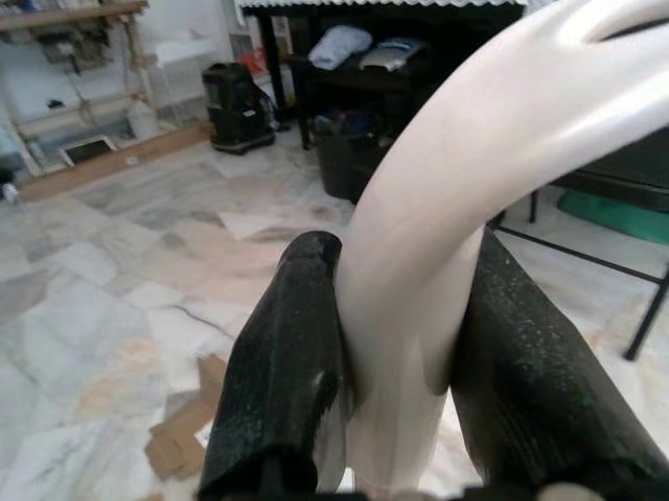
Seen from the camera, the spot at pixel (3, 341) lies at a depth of 118.6 cm.
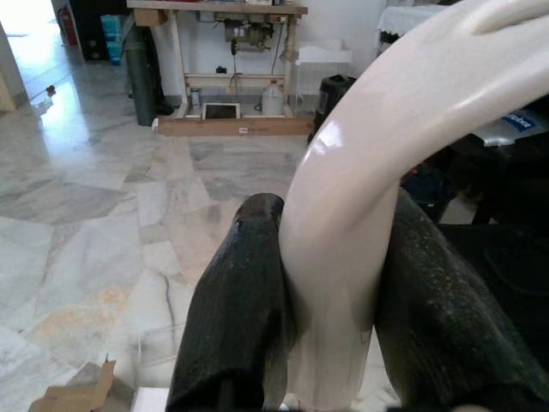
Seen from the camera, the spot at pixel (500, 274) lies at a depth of 84.8 cm.
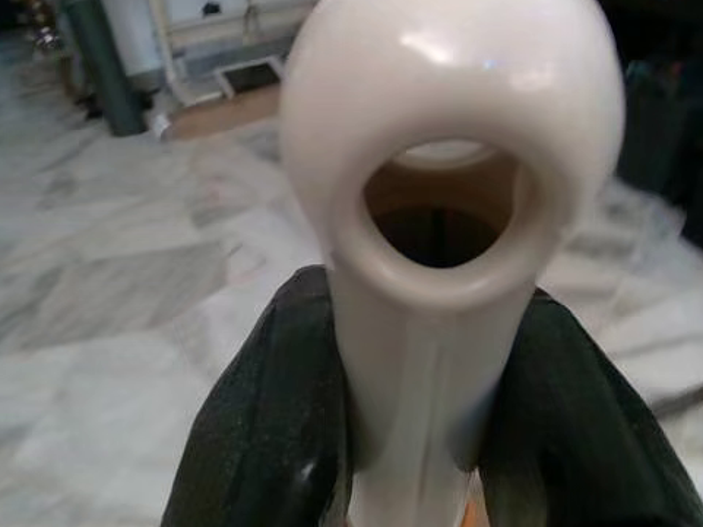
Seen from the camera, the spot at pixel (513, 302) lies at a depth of 6.1 cm.
